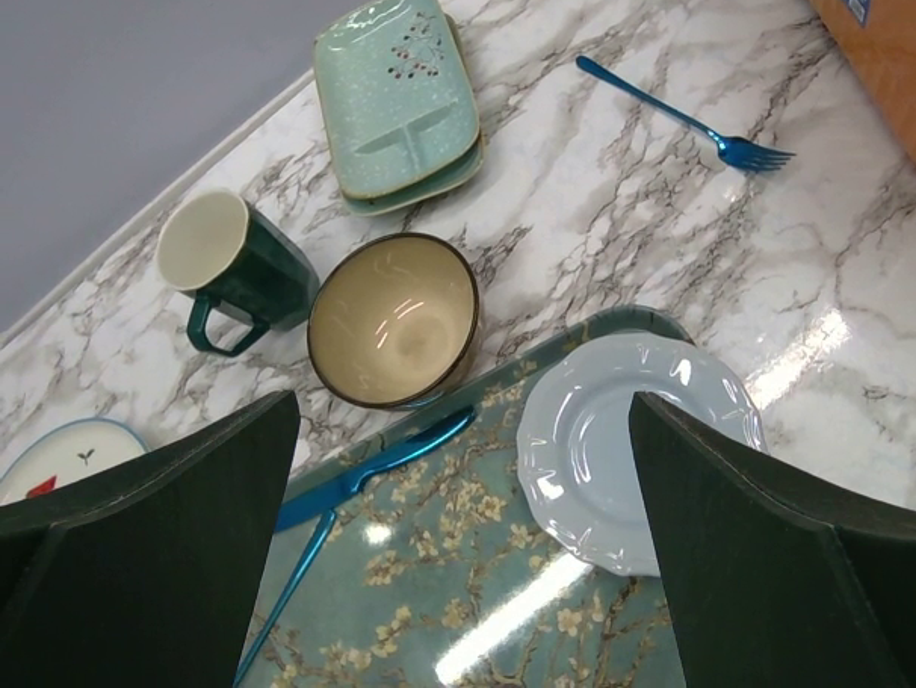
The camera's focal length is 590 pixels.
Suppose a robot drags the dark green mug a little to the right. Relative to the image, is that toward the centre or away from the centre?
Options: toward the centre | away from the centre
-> toward the centre
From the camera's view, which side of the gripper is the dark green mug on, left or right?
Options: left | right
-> left
